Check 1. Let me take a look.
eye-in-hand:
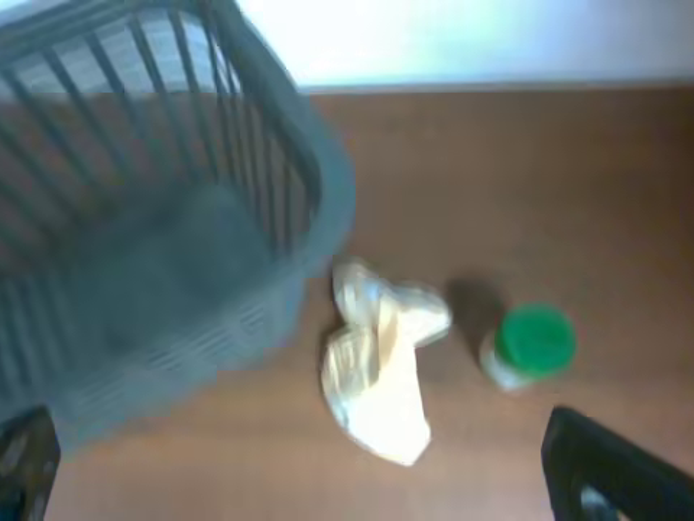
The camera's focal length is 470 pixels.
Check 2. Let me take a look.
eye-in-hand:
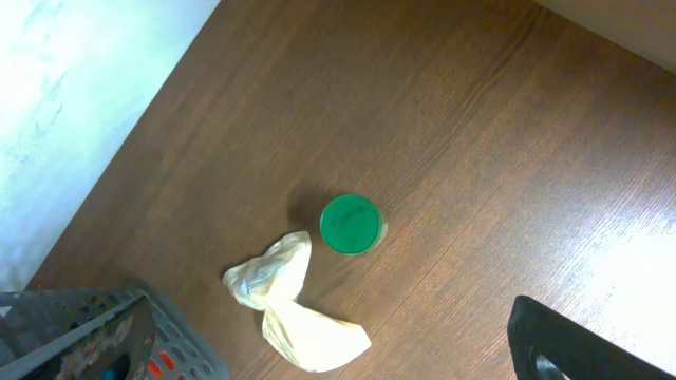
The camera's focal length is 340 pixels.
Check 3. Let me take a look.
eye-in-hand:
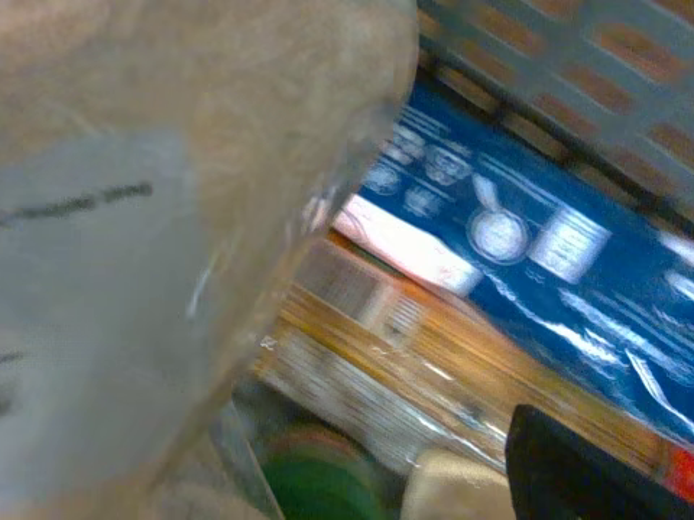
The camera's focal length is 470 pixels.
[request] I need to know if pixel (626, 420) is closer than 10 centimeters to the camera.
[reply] no
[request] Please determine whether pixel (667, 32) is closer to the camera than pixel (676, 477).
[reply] yes
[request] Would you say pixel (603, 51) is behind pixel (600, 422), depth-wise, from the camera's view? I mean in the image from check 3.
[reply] no
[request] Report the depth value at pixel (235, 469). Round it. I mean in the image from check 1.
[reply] about 47 centimeters
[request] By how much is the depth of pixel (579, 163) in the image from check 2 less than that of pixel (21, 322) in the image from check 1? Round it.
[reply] 9 centimeters
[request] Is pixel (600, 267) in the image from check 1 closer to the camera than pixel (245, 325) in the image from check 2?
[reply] no
